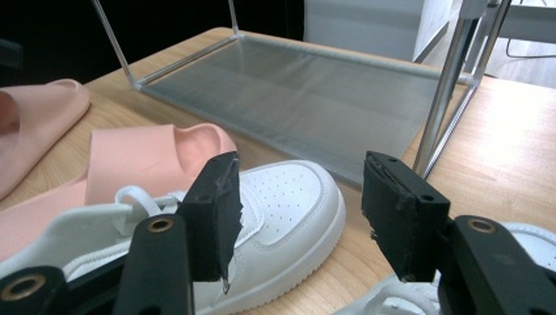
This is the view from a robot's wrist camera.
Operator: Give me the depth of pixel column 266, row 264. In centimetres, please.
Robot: Approximately 18.9 cm
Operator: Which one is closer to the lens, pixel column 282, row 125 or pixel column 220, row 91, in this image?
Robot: Pixel column 282, row 125
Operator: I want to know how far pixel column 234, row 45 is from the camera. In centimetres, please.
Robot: Approximately 60.2 cm
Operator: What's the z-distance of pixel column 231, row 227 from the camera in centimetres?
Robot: Approximately 8.6 cm
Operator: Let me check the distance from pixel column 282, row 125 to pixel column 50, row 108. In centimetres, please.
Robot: Approximately 33.4 cm
